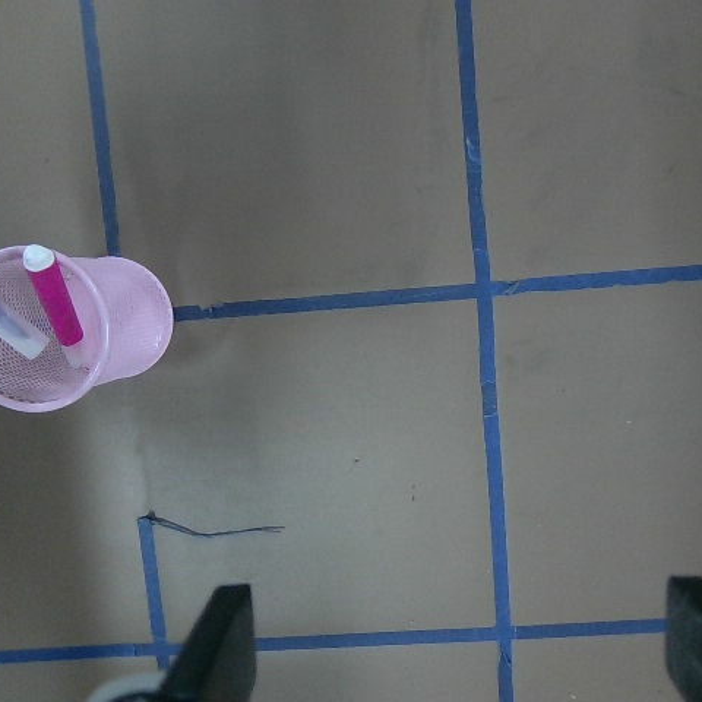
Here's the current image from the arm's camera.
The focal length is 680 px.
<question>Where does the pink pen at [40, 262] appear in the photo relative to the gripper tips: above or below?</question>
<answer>above</answer>
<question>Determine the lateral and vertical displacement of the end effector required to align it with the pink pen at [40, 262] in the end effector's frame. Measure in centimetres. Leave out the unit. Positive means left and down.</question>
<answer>20.1, -8.2</answer>
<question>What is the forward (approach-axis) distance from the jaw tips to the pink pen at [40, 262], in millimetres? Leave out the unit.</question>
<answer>200</answer>
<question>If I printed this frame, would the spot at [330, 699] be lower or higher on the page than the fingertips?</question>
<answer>lower</answer>
